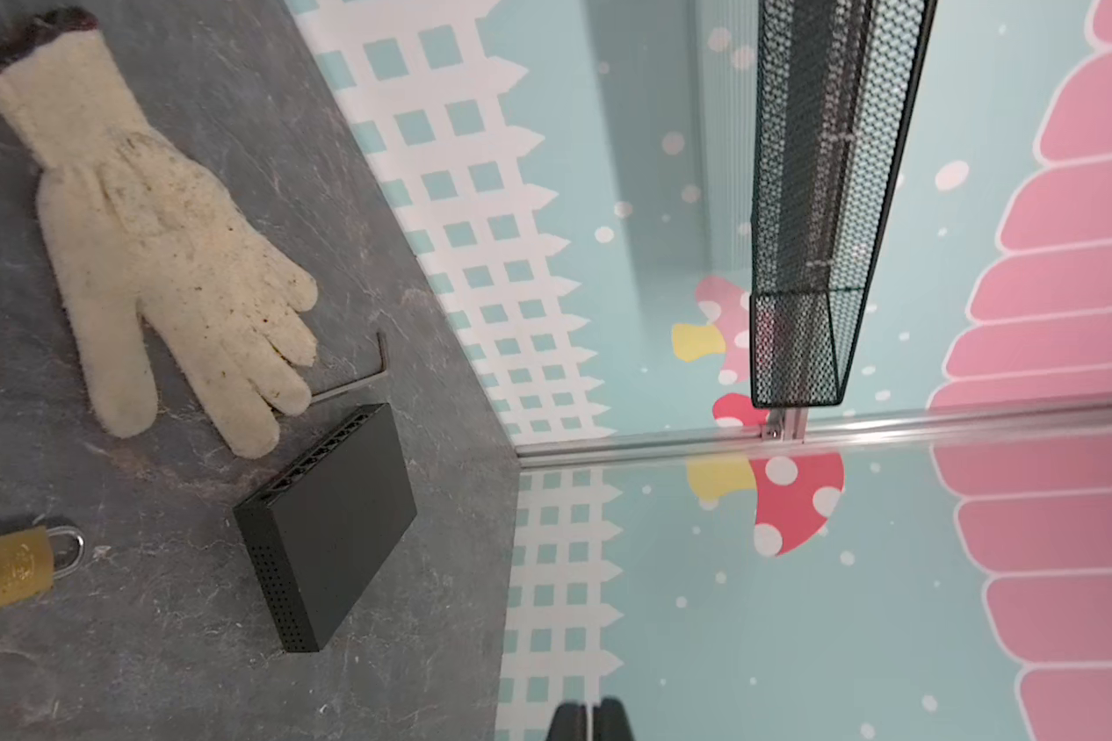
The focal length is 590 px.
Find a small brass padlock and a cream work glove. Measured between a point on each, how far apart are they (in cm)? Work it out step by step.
Small brass padlock: pixel (7, 566), depth ≈ 22.1 cm
Cream work glove: pixel (154, 248), depth ≈ 29.7 cm
Offset in the image plane ≈ 13.0 cm
Depth offset = 29.7 - 22.1 = 7.6 cm
Distance = √(offset in the image plane² + depth offset²) = √(13.0² + 7.6²) = 15.1 cm
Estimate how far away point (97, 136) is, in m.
0.272
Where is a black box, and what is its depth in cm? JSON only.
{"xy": [323, 522], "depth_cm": 38.7}
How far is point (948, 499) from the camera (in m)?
0.826
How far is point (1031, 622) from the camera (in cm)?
72.2
